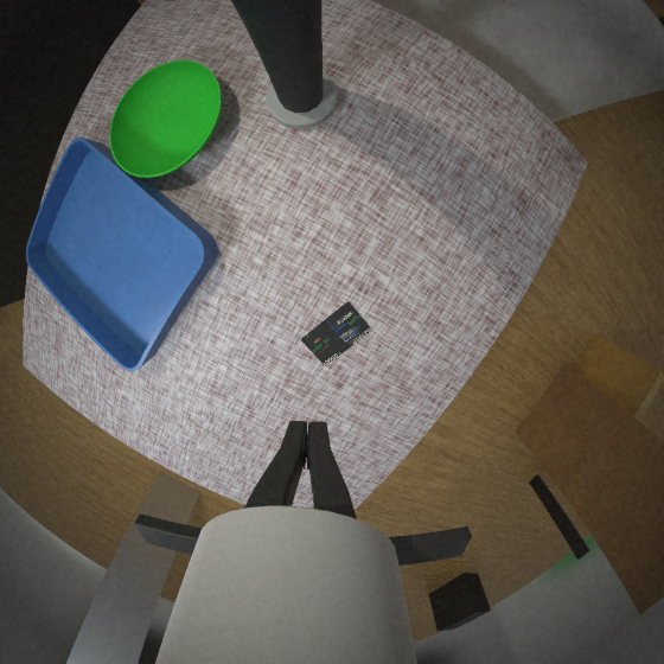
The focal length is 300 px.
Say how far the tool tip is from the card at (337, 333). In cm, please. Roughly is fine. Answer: Close to 26 centimeters.
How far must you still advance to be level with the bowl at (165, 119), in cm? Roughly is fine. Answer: Looks like 24 centimeters.
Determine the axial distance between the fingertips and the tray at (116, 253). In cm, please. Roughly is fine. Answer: About 25 centimeters, forward only.
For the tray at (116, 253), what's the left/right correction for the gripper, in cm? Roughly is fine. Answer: Probably 31 centimeters left.
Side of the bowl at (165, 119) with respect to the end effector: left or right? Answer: Going by the photo, left.
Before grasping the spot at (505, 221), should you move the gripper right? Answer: Yes.
